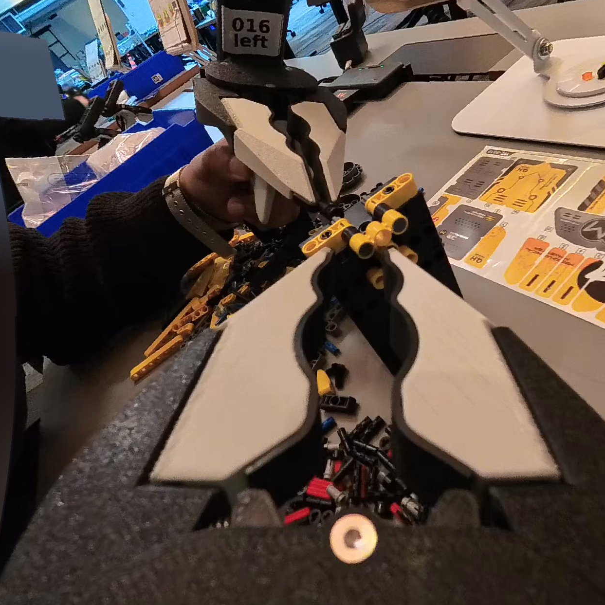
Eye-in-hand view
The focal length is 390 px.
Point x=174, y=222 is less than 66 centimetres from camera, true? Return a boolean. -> True
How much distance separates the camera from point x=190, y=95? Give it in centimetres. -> ~156.4 centimetres.
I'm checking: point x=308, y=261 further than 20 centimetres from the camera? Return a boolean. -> False
